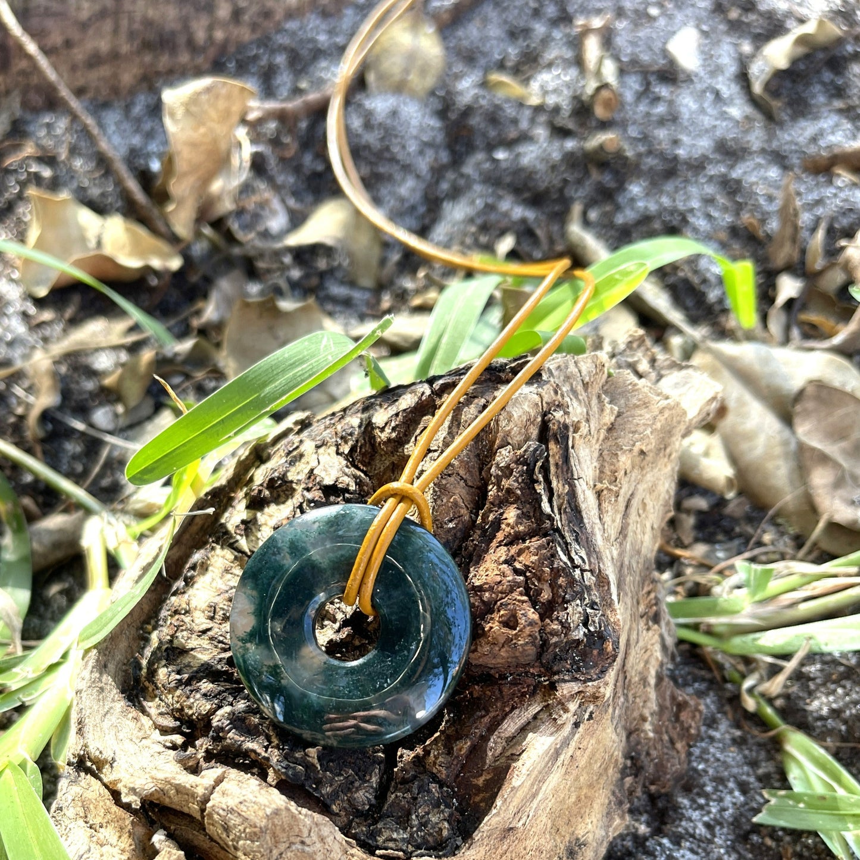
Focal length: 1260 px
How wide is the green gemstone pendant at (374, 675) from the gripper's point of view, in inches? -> 1.6in
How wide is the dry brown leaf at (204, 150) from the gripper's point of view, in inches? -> 0.8in
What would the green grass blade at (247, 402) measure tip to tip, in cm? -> 5.6cm
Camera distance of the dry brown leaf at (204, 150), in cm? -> 32.3cm
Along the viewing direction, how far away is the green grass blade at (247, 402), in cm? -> 23.0cm
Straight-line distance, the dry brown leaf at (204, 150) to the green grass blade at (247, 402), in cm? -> 11.7cm
